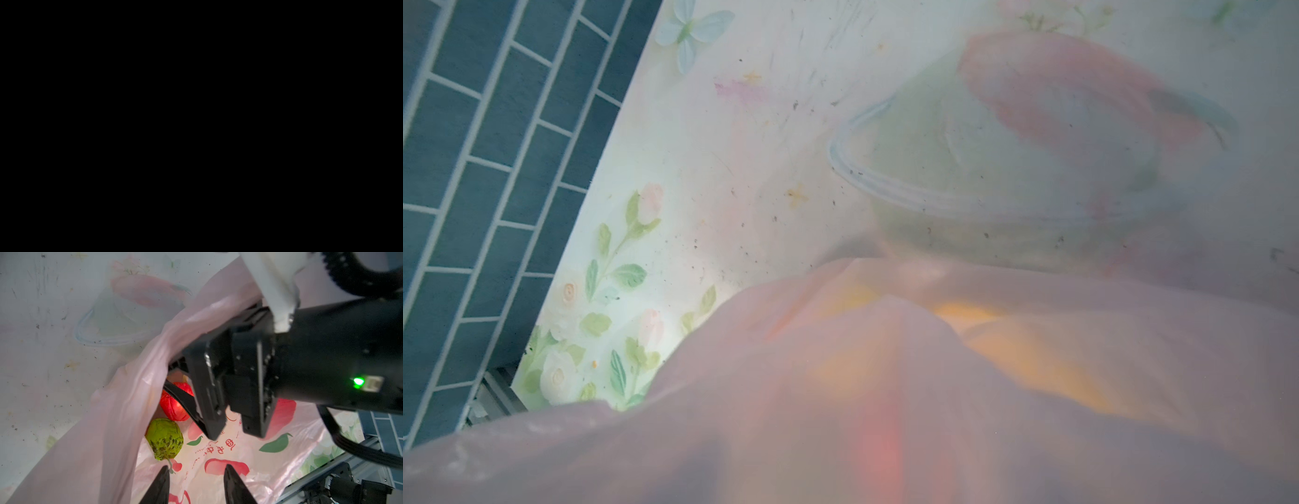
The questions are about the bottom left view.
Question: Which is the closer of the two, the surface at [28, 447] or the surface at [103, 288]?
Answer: surface at [28, 447]

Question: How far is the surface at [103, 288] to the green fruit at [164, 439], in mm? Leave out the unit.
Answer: 322

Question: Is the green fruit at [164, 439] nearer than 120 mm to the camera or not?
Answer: Nope.

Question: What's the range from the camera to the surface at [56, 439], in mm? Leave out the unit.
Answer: 246

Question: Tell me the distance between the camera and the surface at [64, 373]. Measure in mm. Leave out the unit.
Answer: 262

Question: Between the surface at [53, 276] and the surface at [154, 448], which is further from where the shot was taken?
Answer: surface at [53, 276]

